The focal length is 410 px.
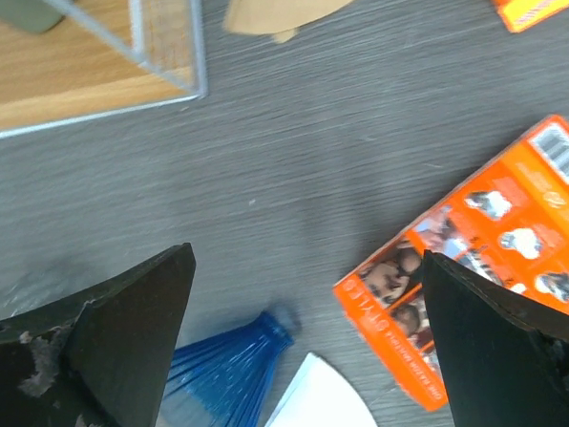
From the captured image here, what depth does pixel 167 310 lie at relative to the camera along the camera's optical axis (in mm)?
128

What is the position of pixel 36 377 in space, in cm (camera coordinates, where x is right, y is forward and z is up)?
(-4.0, 6.9, -2.7)

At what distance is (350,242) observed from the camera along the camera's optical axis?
28.9 cm

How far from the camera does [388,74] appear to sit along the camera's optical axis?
281mm

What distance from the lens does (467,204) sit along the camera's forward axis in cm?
24.5

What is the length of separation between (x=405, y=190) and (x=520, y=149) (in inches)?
2.97

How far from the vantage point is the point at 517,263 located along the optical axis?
237 millimetres

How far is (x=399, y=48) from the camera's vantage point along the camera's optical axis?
0.916 feet

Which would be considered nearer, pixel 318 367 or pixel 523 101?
pixel 523 101

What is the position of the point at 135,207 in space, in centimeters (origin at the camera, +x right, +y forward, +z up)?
(-11.7, 33.5, 0.5)

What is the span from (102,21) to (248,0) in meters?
0.116

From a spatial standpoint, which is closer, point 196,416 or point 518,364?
point 518,364

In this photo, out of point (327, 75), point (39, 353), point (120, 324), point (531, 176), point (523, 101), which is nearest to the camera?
point (39, 353)

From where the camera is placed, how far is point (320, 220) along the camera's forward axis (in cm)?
29.4

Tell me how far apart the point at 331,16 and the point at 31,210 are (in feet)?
0.953

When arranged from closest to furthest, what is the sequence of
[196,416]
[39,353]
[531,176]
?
[39,353]
[531,176]
[196,416]

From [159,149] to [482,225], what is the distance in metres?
0.240

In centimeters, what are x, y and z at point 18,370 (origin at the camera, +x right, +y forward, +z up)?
(-4.0, 6.5, -2.4)

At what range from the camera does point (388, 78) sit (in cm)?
28.1

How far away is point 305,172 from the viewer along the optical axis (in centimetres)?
29.7

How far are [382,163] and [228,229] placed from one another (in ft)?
0.403

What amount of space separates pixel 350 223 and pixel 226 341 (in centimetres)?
11.5

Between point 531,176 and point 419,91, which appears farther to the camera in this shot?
point 419,91
